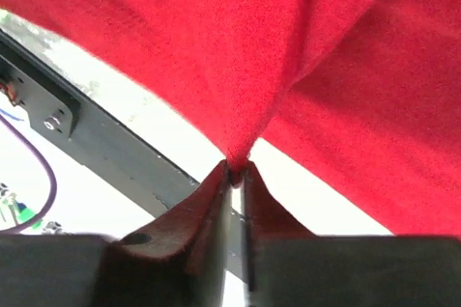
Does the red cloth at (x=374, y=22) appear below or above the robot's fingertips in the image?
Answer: above
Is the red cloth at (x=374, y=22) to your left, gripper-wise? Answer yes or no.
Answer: no
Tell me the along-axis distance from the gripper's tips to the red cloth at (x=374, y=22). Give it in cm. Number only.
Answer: 3.0
